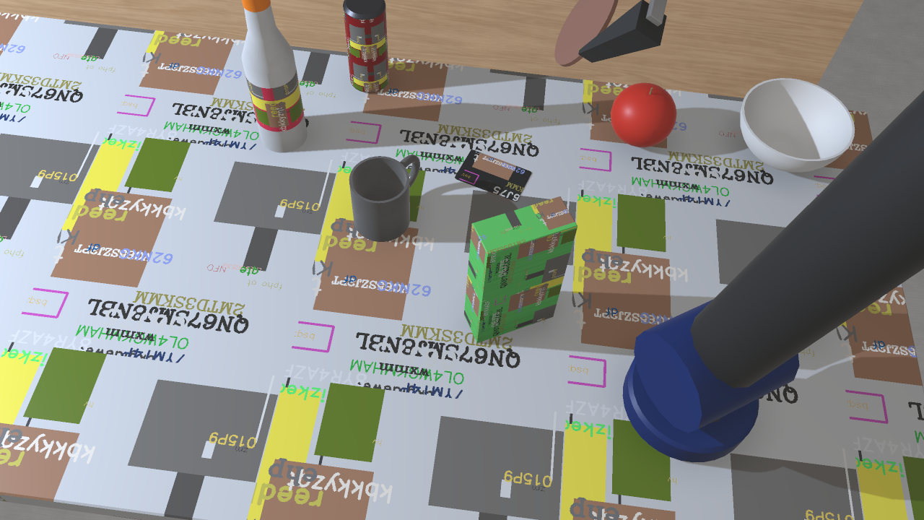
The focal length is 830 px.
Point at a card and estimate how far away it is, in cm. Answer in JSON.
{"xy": [493, 175], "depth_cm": 105.4}
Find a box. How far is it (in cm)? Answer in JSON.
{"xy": [517, 267], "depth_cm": 81.5}
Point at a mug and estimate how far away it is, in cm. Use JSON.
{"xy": [382, 186], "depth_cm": 100.9}
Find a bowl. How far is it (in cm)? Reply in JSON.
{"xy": [795, 125], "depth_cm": 111.2}
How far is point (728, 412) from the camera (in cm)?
77.4
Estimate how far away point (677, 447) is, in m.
0.83
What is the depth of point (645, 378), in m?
0.83
